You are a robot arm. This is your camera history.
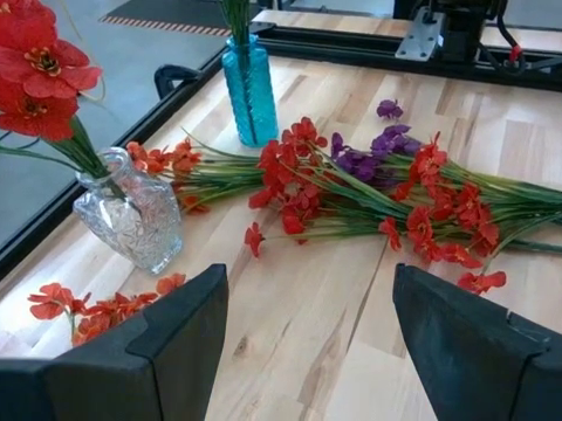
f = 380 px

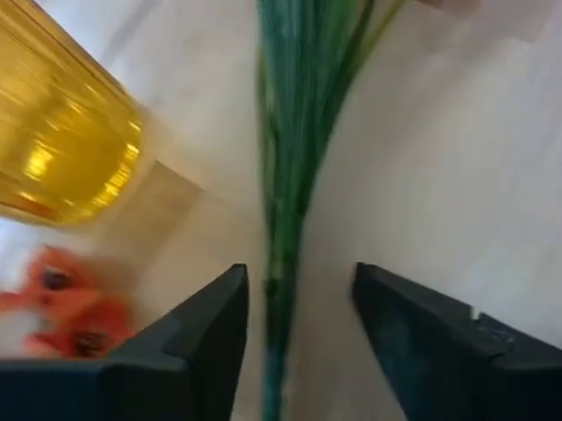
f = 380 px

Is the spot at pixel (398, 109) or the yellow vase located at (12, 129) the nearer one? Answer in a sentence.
The yellow vase located at (12, 129) is closest.

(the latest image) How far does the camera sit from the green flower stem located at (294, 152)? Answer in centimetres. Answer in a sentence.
It's about 10.5 centimeters away.

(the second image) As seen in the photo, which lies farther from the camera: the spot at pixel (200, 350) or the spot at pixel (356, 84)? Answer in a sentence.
The spot at pixel (356, 84) is the more distant one.

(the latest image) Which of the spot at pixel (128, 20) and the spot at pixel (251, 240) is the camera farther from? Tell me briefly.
The spot at pixel (128, 20), I'd say.

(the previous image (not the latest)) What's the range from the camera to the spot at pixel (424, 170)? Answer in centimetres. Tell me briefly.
Around 35.6 centimeters.

